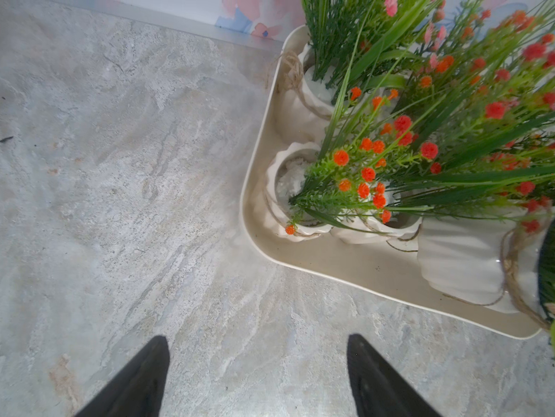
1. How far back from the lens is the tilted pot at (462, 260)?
21.1 centimeters.
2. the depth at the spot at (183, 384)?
23.2 centimeters.
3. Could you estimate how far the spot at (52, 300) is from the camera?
21.1 centimeters.
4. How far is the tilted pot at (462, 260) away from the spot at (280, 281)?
17.4 centimeters.
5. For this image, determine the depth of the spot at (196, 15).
32.0 centimeters.
